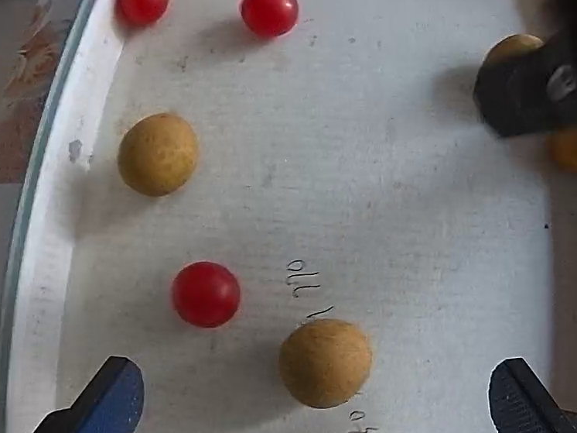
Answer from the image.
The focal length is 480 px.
Measure the width of the red cherry tomato seen at (206, 294) from the image.
=> 0.021 meters
will need to grip the tan round fruit seen at (325, 363), how wide is it
A: 0.048 meters
B: 0.087 meters
C: 0.027 meters
=> C: 0.027 meters
